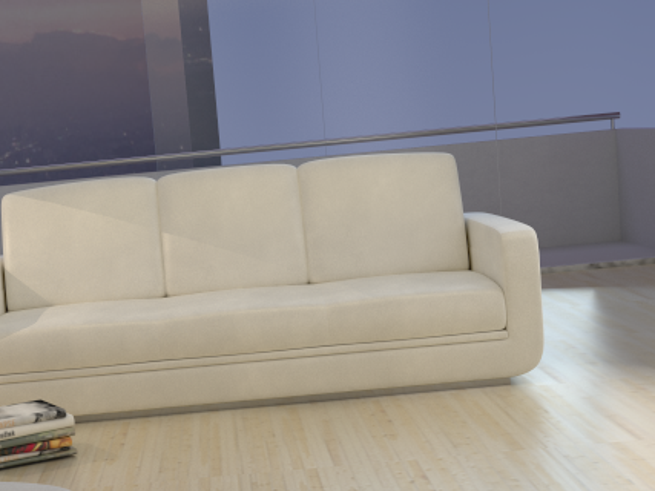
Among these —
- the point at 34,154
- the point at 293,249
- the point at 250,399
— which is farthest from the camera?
the point at 34,154

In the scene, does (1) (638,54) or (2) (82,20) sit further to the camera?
(2) (82,20)

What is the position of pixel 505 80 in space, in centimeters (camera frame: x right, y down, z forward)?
(102, -95, 810)

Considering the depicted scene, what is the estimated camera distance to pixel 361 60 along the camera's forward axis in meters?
8.02

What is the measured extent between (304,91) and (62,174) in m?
6.35

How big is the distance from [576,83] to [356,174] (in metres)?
2.98

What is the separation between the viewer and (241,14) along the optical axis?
7.94m

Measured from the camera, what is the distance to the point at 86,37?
14.0m

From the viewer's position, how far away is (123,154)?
47.1 ft

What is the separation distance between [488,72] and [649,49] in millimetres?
934

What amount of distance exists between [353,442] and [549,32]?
4389 millimetres

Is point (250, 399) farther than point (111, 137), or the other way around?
point (111, 137)

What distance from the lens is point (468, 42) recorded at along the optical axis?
806 centimetres

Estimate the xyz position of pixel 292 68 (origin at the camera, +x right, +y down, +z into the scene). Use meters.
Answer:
(-0.21, -1.03, 7.99)

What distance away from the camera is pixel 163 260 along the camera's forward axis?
17.9 feet

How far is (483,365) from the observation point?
498cm

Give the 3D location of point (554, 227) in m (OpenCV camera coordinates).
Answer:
(1.32, -0.10, 8.20)

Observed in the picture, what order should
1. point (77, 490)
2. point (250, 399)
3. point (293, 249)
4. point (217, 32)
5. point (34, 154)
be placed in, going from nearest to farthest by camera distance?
point (77, 490) → point (250, 399) → point (293, 249) → point (217, 32) → point (34, 154)

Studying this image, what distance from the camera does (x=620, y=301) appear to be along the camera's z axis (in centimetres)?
685

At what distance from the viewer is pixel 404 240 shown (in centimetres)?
548

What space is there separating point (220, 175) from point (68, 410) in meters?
1.21

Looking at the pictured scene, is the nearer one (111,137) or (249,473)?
(249,473)

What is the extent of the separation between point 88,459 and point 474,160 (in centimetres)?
431
